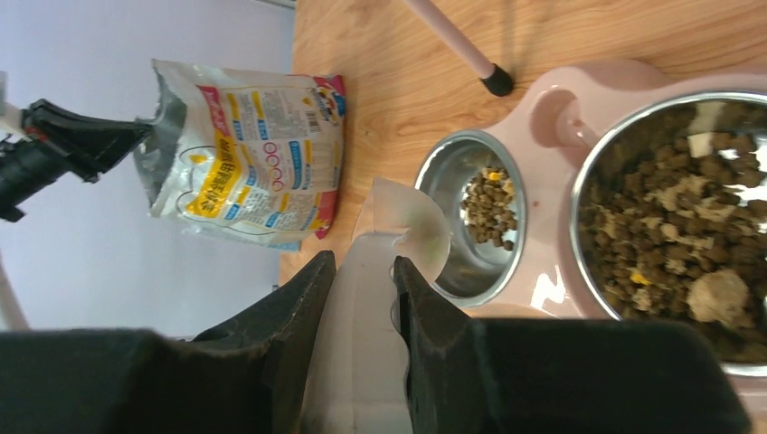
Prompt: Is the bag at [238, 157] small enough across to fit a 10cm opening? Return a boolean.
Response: False

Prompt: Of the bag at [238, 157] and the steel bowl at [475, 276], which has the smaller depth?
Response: steel bowl

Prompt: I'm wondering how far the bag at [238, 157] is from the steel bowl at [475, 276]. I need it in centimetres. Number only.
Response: 33.8

